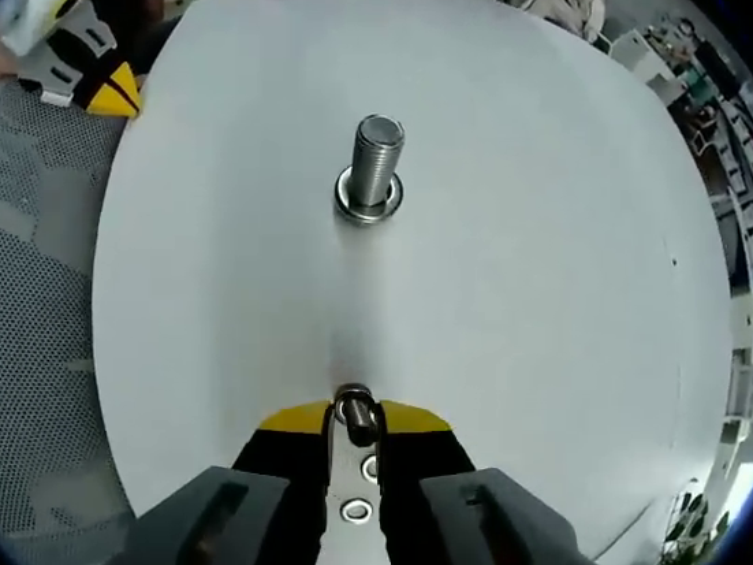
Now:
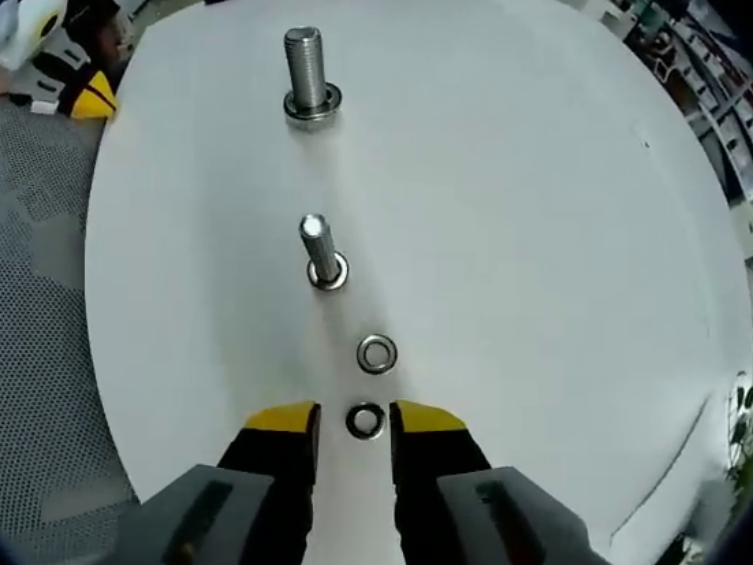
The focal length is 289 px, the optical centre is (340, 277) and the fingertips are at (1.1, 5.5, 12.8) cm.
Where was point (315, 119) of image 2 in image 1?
[366, 221]
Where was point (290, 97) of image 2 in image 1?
[344, 181]
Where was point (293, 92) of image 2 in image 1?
[350, 179]
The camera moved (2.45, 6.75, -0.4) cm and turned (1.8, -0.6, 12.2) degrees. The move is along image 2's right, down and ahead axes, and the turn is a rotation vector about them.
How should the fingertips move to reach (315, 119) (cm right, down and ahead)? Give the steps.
Match in image 1: (366, 221)
Lens distortion: too large to triangulate
Depth by eye: about 15.5 cm
Right of the camera: about -1.5 cm
Down from the camera: about -9.5 cm
From the fingertips = (right, down, depth) - fingertips = (-1.5, -9.5, 15.5) - (1.1, 5.5, 12.8) = (-2.6, -15.0, 2.7) cm
Would closing now pinch that exact spot? no
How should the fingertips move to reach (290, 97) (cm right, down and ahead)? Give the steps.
Match in image 1: (344, 181)
Lens distortion: too large to triangulate
Depth by eye: about 15.6 cm
Right of the camera: about -3.2 cm
Down from the camera: about -11.4 cm
From the fingertips = (right, down, depth) - fingertips = (-3.2, -11.4, 15.6) - (1.1, 5.5, 12.8) = (-4.3, -16.9, 2.8) cm
Would closing now pinch that exact spot? no
